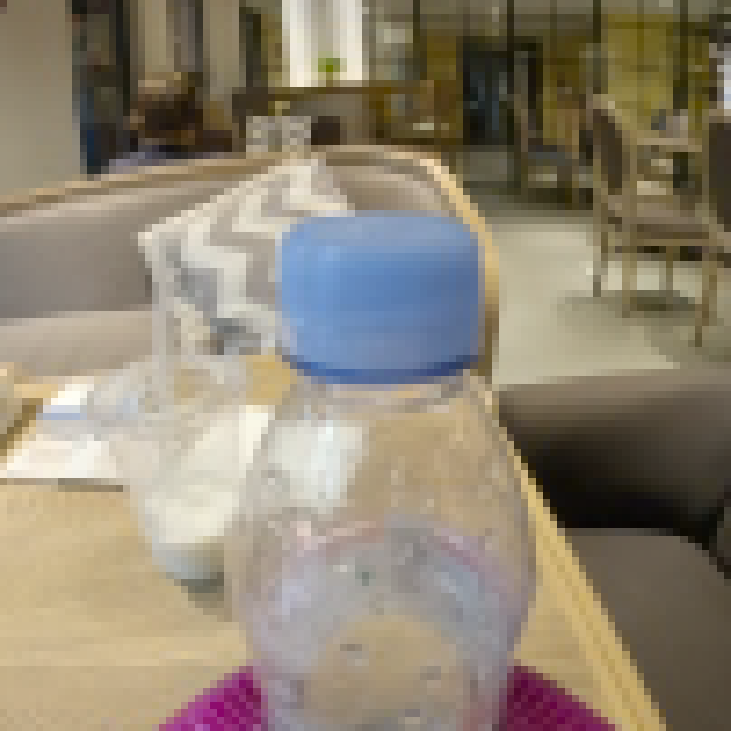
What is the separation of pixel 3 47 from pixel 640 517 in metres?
3.133

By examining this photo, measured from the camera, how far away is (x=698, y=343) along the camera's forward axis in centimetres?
239.2

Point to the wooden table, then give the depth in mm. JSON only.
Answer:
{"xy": [10, 698], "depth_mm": 247}

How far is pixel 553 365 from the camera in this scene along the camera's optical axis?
2.293 meters

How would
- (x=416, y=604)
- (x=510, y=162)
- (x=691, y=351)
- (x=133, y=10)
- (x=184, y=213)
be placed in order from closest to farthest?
(x=416, y=604) < (x=184, y=213) < (x=691, y=351) < (x=133, y=10) < (x=510, y=162)

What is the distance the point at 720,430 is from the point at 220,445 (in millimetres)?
606

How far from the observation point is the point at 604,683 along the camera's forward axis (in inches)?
9.86

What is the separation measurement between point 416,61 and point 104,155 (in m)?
3.233

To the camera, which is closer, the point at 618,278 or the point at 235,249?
the point at 235,249

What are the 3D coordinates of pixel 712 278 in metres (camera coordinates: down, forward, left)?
(-0.389, 2.344, -1.441)

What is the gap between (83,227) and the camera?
1.438 meters

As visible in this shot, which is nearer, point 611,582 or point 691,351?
point 611,582

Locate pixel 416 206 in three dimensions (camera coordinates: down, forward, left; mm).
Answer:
(-346, 1337, -107)

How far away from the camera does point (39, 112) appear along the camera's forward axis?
9.084 ft

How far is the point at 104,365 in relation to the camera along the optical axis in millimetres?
1185

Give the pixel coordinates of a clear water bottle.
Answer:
(379, 589)

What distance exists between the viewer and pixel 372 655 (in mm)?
82

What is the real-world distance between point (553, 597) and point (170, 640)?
202mm

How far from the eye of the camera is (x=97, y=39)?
352.9cm

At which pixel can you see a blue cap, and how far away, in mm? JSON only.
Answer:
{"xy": [379, 285], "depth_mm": 76}
